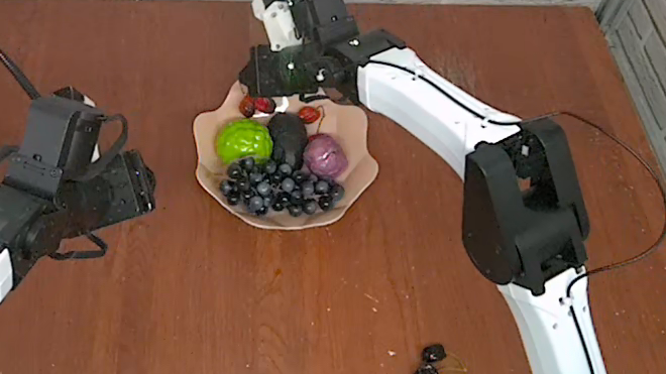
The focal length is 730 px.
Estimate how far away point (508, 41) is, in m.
1.248
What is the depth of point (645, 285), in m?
0.941
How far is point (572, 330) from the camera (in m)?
0.640
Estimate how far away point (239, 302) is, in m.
0.918
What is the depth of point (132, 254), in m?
0.957
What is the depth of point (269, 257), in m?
0.955
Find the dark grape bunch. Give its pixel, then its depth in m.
(262, 188), 0.919 m
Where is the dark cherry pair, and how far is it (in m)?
(431, 355), 0.857 m
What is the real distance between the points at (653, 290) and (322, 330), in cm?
43.4
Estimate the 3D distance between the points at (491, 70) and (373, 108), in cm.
49.7
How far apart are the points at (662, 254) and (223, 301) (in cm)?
58.6
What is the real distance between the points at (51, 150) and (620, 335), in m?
0.737
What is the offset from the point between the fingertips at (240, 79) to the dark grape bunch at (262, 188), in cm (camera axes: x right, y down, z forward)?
2.6, 13.8, -11.1
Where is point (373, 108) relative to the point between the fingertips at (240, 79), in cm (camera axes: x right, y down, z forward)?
13.6, 3.3, -25.9
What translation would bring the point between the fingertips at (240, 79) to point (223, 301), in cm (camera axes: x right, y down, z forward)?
-2.3, 28.1, -11.4
